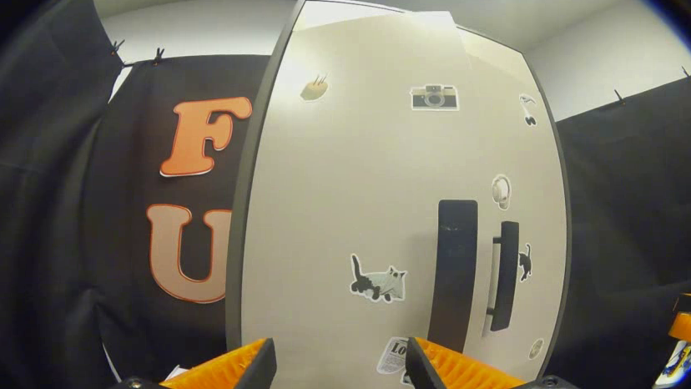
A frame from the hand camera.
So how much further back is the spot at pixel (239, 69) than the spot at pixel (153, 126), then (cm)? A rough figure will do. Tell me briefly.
12 cm.
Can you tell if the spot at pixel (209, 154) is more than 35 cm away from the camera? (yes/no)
Yes
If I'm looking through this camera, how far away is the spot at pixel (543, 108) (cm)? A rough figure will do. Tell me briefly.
I'd say 40 cm.
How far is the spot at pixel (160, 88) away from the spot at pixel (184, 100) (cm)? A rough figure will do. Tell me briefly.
Close to 15 cm.
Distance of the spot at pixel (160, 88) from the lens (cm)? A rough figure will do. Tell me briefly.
Its depth is about 75 cm.
